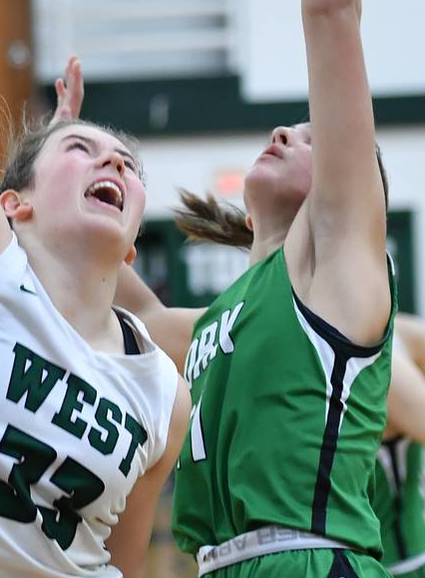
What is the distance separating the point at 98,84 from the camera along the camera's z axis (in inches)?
947

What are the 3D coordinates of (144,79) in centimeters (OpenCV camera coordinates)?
(-55, -170, 2381)

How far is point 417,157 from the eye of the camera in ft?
76.6

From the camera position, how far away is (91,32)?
25977 mm

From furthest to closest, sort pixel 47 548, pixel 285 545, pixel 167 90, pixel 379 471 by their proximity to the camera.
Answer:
1. pixel 167 90
2. pixel 379 471
3. pixel 285 545
4. pixel 47 548

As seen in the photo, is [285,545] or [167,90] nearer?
[285,545]

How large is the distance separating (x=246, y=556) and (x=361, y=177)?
2.05 feet

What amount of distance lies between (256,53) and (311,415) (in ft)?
65.0

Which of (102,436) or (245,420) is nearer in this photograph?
(102,436)

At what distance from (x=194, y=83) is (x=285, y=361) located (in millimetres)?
19180

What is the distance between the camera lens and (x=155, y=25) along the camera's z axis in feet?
84.7

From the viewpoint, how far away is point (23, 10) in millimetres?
24402

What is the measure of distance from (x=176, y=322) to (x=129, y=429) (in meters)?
1.90

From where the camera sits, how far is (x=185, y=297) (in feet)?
78.2

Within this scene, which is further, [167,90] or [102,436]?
[167,90]

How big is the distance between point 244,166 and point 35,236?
19.4m

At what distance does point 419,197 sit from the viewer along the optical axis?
23392mm

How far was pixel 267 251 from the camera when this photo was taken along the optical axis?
209 inches

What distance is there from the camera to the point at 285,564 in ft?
14.9

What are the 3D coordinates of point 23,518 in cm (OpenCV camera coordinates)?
(-24, 30, 380)

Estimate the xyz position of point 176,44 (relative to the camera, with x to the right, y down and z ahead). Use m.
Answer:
(-0.31, -2.05, 24.61)

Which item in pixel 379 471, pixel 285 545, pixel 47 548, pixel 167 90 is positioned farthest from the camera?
pixel 167 90

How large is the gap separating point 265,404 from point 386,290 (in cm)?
26
